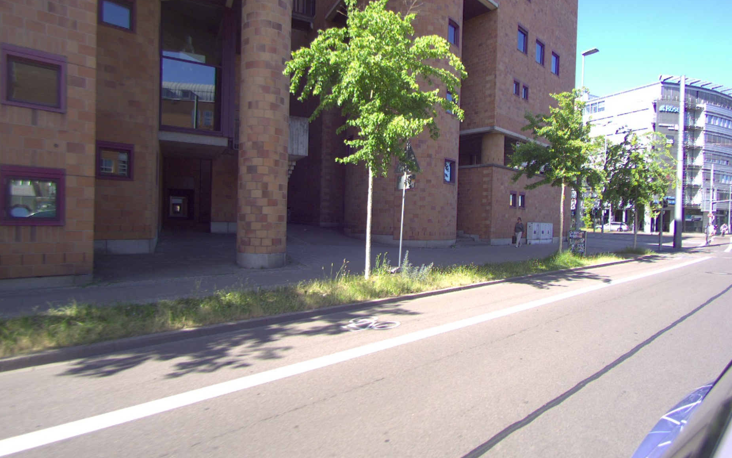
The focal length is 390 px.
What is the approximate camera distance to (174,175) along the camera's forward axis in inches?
1251

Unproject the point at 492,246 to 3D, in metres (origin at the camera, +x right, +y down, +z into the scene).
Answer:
(6.51, 0.89, 20.35)

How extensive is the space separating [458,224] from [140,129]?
1787cm

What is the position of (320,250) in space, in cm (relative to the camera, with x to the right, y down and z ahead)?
(-164, 74, 1404)

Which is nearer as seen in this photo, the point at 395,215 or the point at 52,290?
the point at 52,290

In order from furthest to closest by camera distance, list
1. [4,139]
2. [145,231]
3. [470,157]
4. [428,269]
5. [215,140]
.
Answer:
[470,157] → [215,140] → [145,231] → [428,269] → [4,139]

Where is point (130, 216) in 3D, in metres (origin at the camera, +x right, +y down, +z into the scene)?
(-6.67, -0.34, 11.01)

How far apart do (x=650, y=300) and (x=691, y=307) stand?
67 cm

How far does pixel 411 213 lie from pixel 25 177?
46.7 ft

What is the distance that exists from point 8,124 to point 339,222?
18.6m

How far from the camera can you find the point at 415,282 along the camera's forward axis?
8.73 m

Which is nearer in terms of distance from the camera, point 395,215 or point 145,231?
point 145,231

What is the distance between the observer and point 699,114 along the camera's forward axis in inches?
2752

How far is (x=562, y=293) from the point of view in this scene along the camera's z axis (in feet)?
28.4

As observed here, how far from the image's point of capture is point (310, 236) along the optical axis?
1846 centimetres

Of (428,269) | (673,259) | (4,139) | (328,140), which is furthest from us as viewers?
(328,140)

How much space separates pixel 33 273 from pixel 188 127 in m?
7.49

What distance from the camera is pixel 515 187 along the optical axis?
24.0m

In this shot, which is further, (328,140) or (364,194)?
(328,140)

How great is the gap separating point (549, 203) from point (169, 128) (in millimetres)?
24217

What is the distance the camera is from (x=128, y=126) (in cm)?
1087

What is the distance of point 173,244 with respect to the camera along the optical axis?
13070 millimetres

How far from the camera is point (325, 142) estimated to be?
24.1 metres
